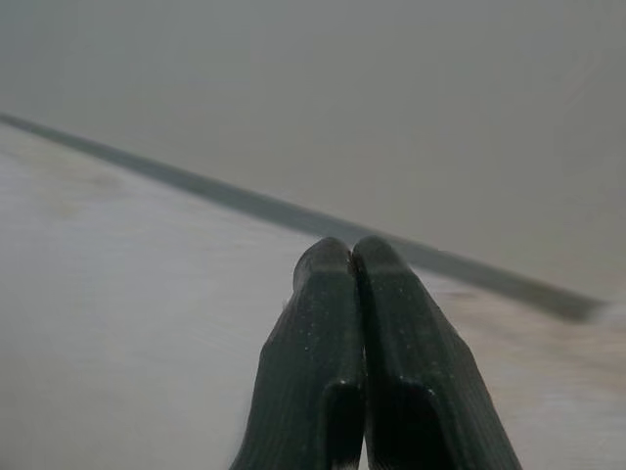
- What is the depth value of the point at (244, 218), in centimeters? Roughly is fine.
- roughly 19 centimeters
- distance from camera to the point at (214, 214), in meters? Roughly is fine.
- roughly 0.20 meters
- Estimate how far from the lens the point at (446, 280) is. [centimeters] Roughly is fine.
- roughly 16 centimeters
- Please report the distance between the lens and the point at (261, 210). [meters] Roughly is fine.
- roughly 0.19 meters
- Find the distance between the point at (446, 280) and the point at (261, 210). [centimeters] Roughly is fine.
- roughly 9 centimeters
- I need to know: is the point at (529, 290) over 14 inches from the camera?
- no
